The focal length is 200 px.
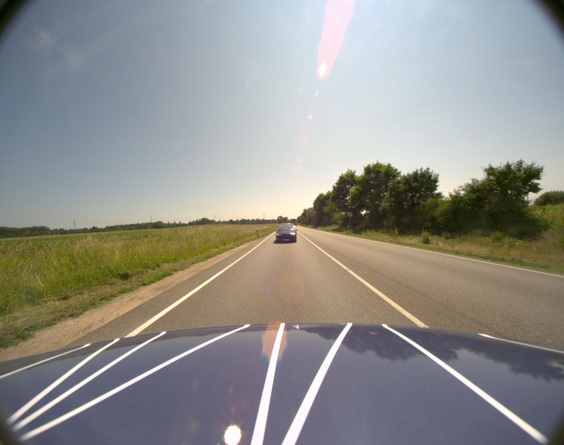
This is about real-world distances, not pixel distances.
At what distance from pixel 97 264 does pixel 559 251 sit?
1788 cm

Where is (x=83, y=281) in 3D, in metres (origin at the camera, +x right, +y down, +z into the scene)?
(-5.52, 1.58, 5.48)

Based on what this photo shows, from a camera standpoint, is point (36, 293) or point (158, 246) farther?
point (158, 246)

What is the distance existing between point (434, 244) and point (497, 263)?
19.1 ft

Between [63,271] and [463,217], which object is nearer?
[63,271]

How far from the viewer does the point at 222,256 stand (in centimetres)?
1119

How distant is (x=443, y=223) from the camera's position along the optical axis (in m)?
15.3

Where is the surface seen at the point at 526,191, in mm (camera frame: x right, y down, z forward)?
(14954, -2067, 12160)

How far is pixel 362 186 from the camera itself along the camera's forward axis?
28.6 m

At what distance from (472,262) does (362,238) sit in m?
10.4

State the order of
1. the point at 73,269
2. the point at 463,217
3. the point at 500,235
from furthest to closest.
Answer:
the point at 463,217, the point at 500,235, the point at 73,269

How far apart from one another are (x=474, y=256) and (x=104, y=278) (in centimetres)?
1359

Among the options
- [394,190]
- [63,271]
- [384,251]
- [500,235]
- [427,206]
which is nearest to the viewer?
[63,271]

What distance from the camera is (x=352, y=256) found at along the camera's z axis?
930cm

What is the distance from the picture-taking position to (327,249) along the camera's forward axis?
1169cm

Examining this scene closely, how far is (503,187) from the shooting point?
40.8 ft

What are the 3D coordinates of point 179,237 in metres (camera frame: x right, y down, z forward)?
(-8.68, 1.07, 16.62)

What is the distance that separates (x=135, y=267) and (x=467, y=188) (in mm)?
20782

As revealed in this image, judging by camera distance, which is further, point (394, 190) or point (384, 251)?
point (394, 190)

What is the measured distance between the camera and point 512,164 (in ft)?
38.9

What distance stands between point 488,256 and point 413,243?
5.46 m

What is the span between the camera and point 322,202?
187 feet

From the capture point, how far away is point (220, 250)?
554 inches
